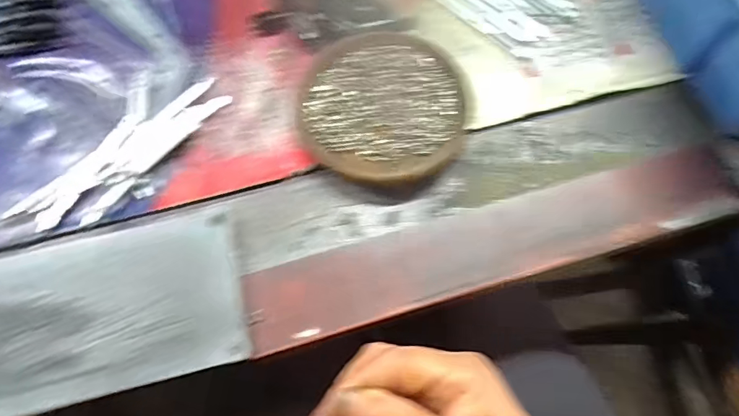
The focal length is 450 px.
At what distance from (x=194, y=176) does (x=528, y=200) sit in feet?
0.725

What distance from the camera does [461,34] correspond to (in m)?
0.335

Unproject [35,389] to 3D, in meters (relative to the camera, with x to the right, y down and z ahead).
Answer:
(-0.185, 0.101, 0.252)

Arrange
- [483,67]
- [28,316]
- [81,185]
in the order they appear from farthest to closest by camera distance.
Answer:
[483,67]
[81,185]
[28,316]

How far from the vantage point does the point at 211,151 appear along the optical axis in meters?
0.309

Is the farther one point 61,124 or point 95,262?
point 61,124

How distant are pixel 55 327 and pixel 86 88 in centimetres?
16.7

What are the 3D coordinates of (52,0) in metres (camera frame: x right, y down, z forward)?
(-0.239, -0.156, 0.343)

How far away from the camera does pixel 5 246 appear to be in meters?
0.287

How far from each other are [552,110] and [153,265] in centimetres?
28.1

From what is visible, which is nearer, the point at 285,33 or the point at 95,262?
the point at 95,262

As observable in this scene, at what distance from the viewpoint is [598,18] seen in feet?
1.124

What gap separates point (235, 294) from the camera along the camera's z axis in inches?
10.67

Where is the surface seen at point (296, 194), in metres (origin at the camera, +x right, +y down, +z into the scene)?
(-0.048, -0.009, 0.300)

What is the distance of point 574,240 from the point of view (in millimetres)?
285

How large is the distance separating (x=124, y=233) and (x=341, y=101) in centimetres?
16.4

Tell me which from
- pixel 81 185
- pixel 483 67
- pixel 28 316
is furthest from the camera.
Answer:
pixel 483 67

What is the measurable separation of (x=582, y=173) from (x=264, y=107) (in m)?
0.222

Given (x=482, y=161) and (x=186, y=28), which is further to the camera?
(x=186, y=28)

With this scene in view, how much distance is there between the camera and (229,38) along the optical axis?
13.26 inches

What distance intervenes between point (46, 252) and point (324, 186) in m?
0.178

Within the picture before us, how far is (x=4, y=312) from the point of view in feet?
0.876

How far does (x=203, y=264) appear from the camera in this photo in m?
0.278
